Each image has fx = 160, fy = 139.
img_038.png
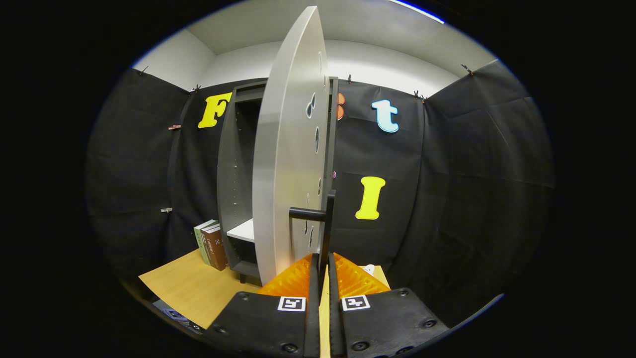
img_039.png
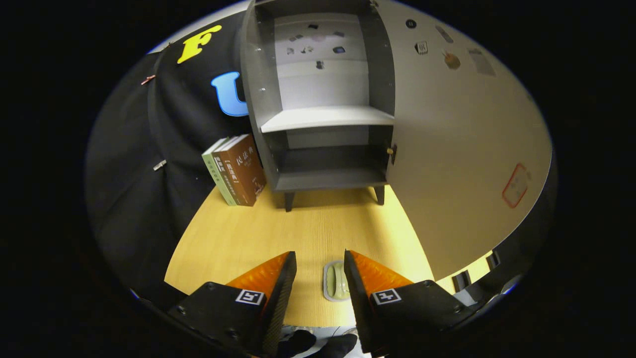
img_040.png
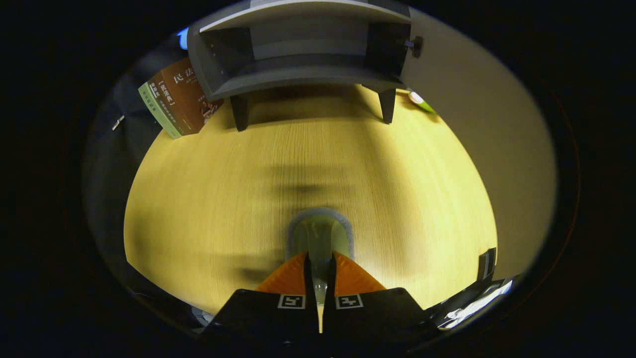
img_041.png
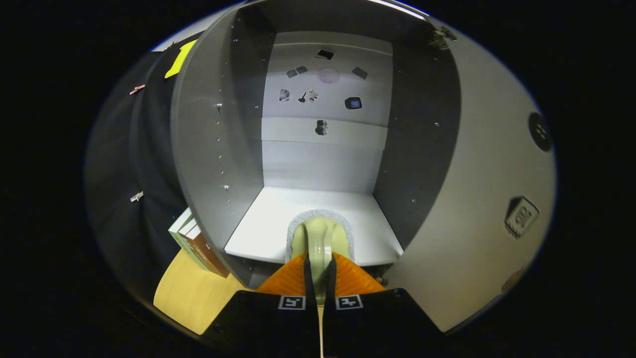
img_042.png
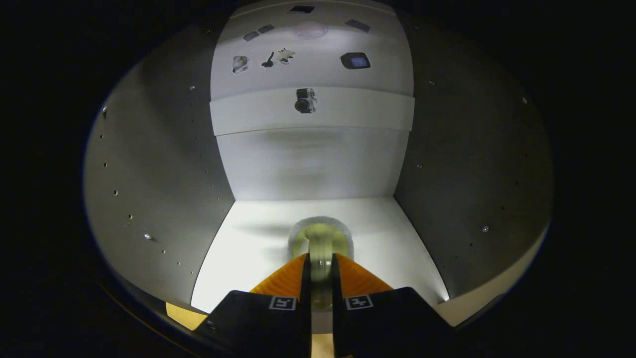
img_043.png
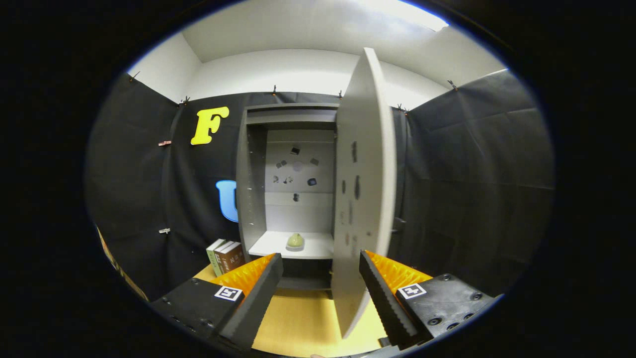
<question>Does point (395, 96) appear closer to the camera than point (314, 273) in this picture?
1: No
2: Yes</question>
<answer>1</answer>
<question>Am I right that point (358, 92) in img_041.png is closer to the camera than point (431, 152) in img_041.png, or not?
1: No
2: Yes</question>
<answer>1</answer>
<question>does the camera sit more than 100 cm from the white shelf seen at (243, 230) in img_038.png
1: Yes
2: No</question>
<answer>2</answer>
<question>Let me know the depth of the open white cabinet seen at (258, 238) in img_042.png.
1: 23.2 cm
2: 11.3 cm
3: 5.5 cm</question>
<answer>1</answer>
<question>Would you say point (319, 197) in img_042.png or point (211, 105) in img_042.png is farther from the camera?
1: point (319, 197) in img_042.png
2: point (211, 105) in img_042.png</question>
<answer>1</answer>
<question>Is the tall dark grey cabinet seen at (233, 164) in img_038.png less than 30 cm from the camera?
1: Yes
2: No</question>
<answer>2</answer>
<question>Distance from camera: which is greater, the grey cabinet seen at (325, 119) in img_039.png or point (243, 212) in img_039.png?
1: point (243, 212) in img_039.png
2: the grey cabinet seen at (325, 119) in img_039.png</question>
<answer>1</answer>
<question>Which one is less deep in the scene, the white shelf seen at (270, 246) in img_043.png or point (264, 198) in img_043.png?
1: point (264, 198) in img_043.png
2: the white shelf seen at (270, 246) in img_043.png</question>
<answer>2</answer>
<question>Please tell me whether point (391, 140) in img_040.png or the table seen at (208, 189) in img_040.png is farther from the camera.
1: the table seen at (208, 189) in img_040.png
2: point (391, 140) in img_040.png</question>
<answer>2</answer>
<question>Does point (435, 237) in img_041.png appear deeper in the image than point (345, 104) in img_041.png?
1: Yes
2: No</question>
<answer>2</answer>
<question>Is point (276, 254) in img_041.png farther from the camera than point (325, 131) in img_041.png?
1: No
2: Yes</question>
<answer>1</answer>
